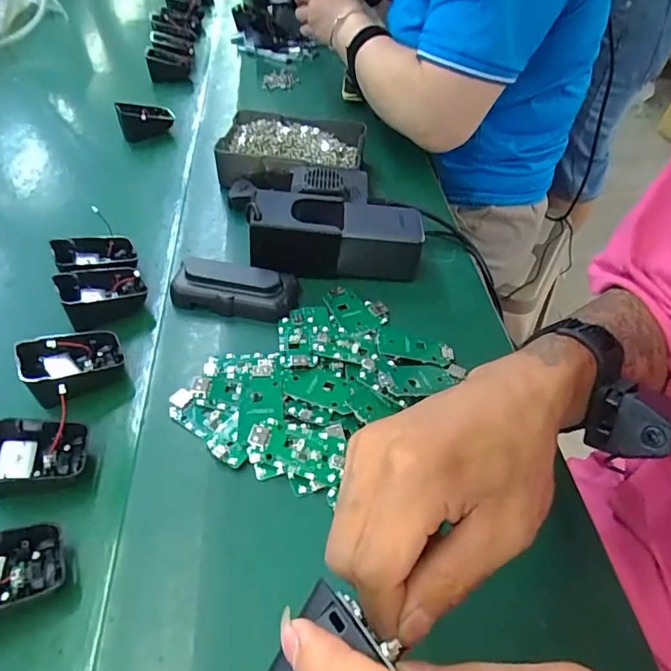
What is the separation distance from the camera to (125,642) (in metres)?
0.27

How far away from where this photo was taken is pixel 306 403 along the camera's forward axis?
1.188ft

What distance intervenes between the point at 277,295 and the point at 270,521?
18.8cm

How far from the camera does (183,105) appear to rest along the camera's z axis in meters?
0.79

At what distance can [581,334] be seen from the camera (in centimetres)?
28.7

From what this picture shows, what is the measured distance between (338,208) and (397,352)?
0.514ft

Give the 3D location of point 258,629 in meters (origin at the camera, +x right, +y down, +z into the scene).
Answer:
(-0.042, 0.160, 0.274)

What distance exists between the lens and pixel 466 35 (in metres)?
0.52

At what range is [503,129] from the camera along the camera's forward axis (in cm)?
65.0

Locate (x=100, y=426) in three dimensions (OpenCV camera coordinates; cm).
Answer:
(-16.9, 6.6, 36.2)

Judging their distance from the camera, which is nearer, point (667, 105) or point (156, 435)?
point (156, 435)

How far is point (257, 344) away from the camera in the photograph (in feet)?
1.35

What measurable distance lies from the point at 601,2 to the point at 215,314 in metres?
0.55

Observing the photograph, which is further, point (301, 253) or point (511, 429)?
point (301, 253)

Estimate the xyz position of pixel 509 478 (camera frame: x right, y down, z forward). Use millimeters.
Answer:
(67, 55, 192)

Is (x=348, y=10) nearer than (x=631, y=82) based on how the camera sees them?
Yes

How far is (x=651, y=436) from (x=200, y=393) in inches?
11.19

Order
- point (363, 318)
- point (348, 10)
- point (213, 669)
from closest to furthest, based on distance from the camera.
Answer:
1. point (213, 669)
2. point (363, 318)
3. point (348, 10)

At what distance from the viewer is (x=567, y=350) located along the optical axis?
26.1 centimetres

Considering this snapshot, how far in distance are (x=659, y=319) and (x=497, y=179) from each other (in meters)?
0.42

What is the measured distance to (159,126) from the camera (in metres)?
0.67

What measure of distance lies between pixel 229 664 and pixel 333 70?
864 millimetres

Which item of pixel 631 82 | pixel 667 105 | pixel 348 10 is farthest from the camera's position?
pixel 667 105
